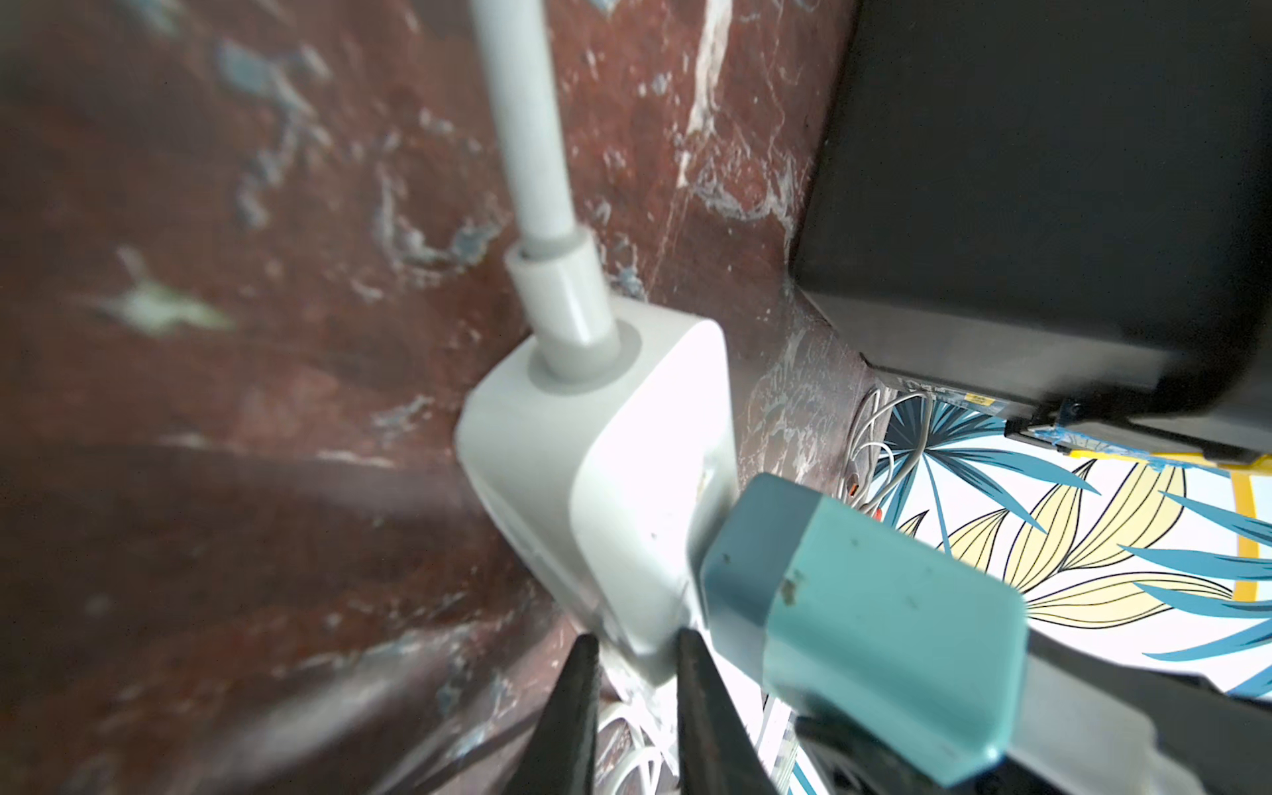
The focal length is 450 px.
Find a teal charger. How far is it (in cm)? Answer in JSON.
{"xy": [868, 627], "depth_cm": 6.8}
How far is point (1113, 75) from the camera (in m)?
0.11
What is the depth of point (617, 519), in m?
0.06
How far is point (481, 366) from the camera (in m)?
0.07
